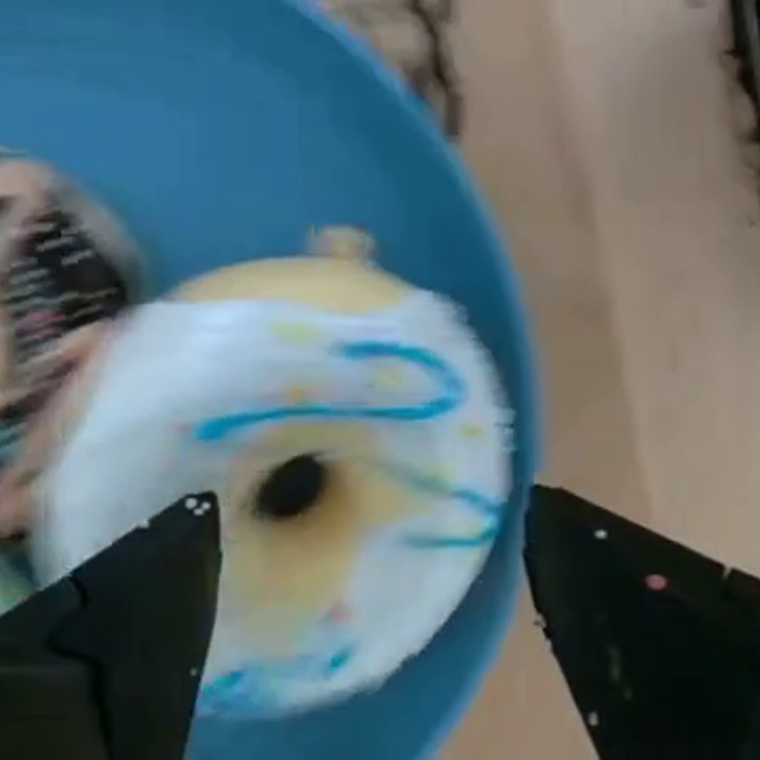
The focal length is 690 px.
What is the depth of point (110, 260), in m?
0.119
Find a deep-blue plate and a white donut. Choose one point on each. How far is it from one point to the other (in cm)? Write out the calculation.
Deep-blue plate: pixel (254, 127), depth ≈ 13.2 cm
White donut: pixel (288, 476), depth ≈ 11.3 cm
Offset across the image ≈ 6.5 cm
Depth offset = 13.2 - 11.3 = 1.9 cm
Straight-line distance = √(offset across the image² + depth offset²) = √(6.5² + 1.9²) = 6.8 cm
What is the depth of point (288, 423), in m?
0.105
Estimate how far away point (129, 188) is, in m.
0.140
